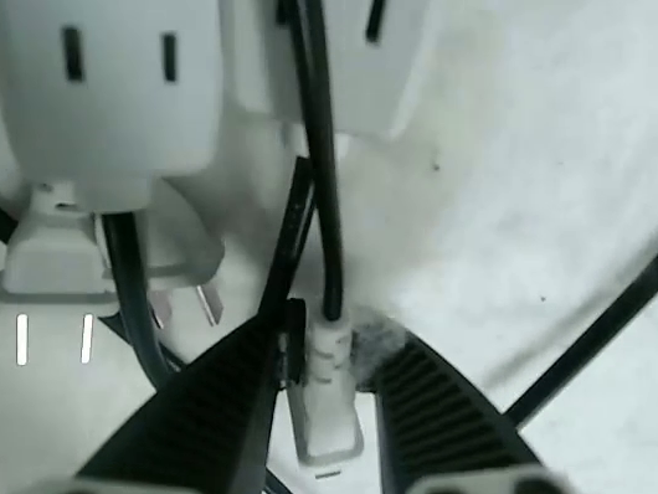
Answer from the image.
- What's the distance from my viewpoint to the loose plug at (54, 262)? Use a full sentence.
- Relative to the camera, the loose plug at (54, 262) sits at a depth of 0.114 meters.
- Depth of the held plug at (323, 411) from the viewer? Use a full sentence.
- The depth of the held plug at (323, 411) is 0.118 meters.
- Check whether the distance from the camera to the surface at (464, 191) exceeds 0.2 meters. Return a boolean.
- false
- I need to know: is the surface at (276, 294) nearer the camera than the surface at (143, 27) is? Return a boolean.
- false
- Range to the surface at (365, 344)? Use a full sentence.
- The distance between the camera and the surface at (365, 344) comes out to 0.116 meters.
- What distance is there between the loose plug at (54, 262) and the surface at (365, 344)? Use a full sentence.
- Between the loose plug at (54, 262) and the surface at (365, 344), the distance is 0.065 meters.
- Calculate the distance from the surface at (256, 372) to the surface at (555, 158). Use a full sentence.
- Taking depth into account, the surface at (256, 372) and the surface at (555, 158) are 0.069 meters apart.
